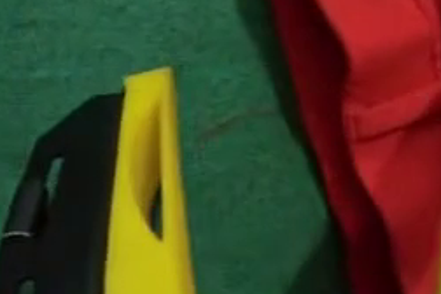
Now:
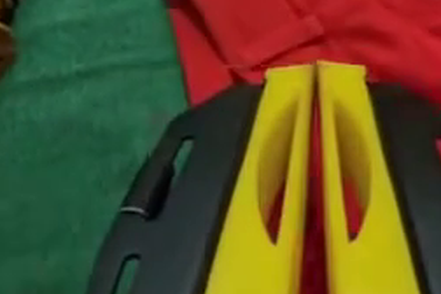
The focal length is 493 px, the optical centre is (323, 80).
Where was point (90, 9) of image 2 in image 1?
out of view
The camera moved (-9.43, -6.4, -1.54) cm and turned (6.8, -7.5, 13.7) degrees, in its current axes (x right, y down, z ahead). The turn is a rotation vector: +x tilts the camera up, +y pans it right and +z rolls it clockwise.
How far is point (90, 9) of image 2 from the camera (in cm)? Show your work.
Same point in image 1: out of view, so can't triangulate
Depth by eye ≈ 24.7 cm
